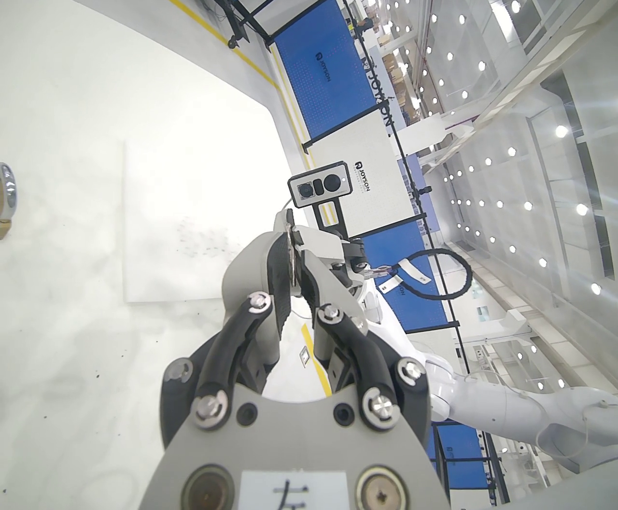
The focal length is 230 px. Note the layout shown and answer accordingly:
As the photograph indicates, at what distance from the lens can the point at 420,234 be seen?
284.7cm

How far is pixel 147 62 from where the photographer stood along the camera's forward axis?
322 mm

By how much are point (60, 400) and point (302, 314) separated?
44.9 centimetres

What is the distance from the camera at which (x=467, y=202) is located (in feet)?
17.854

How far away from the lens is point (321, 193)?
25.2 cm

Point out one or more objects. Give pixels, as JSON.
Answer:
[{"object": "key", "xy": [292, 263]}]

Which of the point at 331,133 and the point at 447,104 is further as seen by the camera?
the point at 447,104

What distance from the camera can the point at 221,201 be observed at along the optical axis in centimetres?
39.8

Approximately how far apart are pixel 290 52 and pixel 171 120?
3.601 m

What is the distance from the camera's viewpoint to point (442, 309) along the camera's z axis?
291.6 centimetres

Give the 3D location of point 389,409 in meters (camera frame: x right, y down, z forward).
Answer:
(0.024, 0.041, 0.060)

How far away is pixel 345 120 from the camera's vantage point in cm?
290.0

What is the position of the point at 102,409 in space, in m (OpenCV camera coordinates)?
(-0.178, 0.138, 0.192)

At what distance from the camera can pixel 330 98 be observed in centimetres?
290.8

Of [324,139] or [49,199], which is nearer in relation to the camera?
[49,199]

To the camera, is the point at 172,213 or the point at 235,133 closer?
the point at 172,213

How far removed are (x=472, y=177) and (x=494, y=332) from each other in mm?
3533

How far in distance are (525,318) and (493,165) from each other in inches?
124.63
